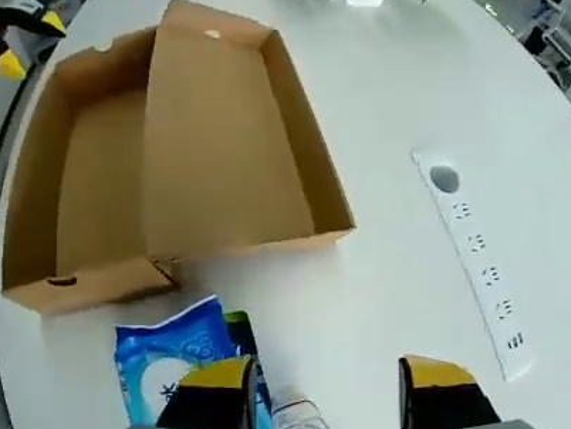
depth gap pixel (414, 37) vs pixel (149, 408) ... 11.1 inches.
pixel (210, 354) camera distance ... 8.1 inches.
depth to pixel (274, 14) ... 18.0 inches.
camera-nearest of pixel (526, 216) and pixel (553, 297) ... Pixel (553, 297).
